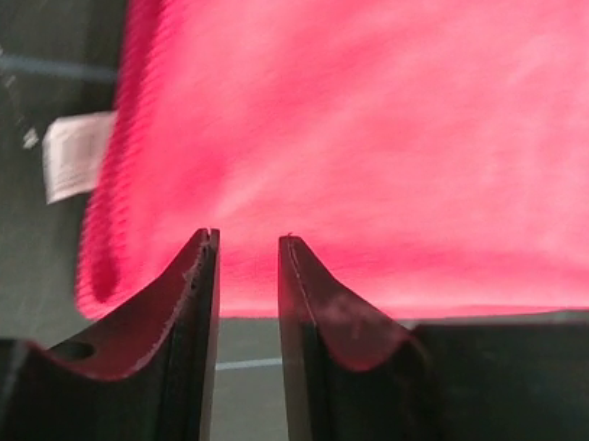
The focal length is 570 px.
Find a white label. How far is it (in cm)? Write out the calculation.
Location: (77, 138)
Edges: (79, 116), (79, 193)
Span in the image = 193 - 116 = 77 px
Physical span ~ 2.4 cm
Depth = focal length * physical span / span in the image = 570 * 2.4 / 77 = 17.8 cm
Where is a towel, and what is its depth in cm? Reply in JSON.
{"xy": [366, 75], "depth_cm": 20.3}
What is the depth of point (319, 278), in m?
0.11
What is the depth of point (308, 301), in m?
0.09
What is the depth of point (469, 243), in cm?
24.3
